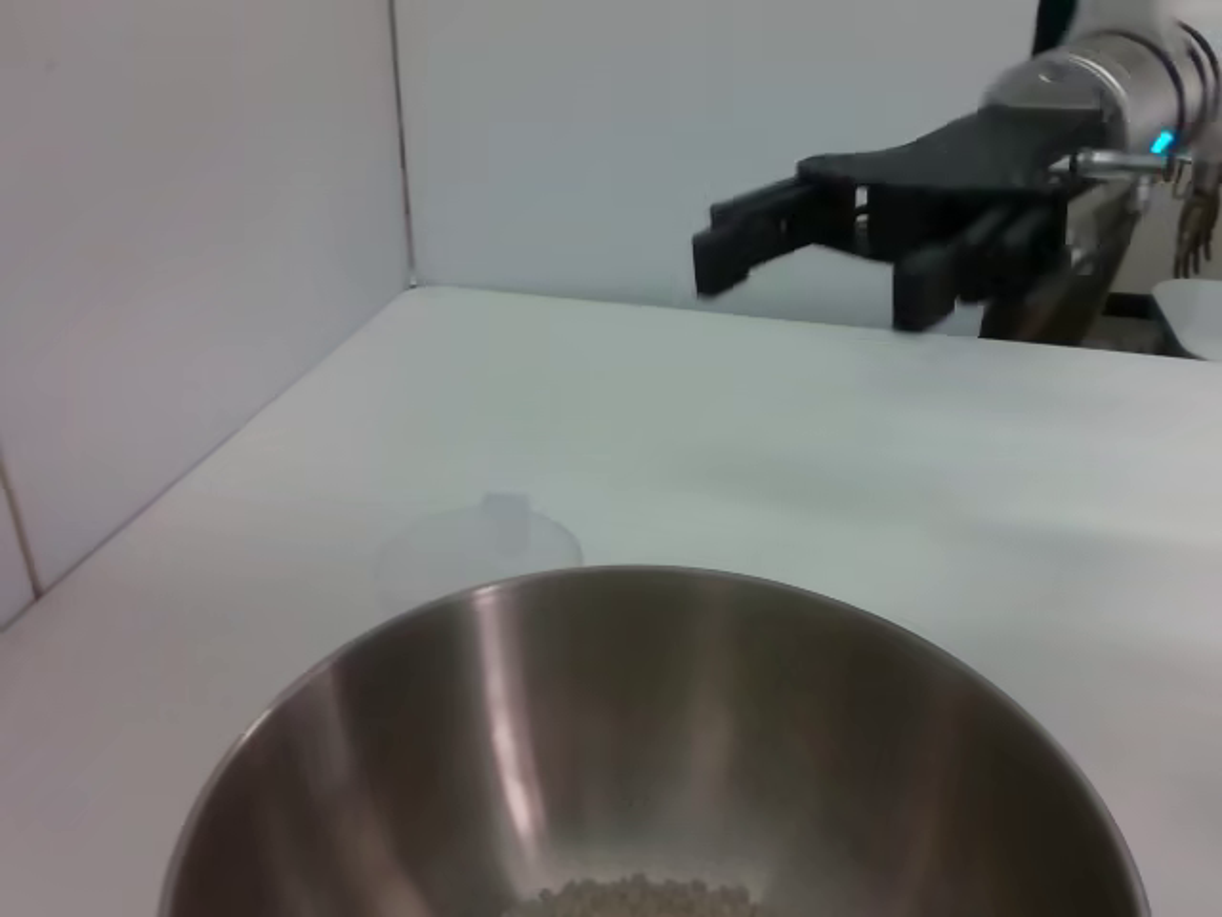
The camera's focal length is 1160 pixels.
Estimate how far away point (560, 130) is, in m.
0.775
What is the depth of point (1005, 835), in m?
0.314
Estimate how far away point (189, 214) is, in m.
0.579
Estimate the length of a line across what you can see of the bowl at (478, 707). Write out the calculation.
Physical size ≈ 21.1 cm
Edge pixels: (239, 741), (1053, 741)
Size in the image = 1053 - 239 = 814 px
